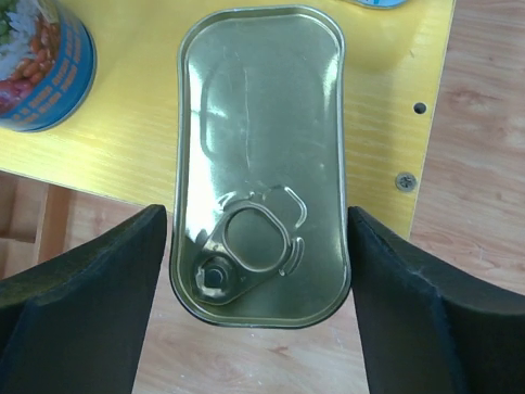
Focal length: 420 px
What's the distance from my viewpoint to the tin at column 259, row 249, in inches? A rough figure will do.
around 5 in
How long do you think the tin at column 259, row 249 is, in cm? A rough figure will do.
around 10 cm
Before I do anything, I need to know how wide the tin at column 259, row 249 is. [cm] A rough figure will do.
around 5 cm
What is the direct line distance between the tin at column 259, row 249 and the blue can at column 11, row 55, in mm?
around 115 mm
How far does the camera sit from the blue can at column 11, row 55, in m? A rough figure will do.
around 0.15 m
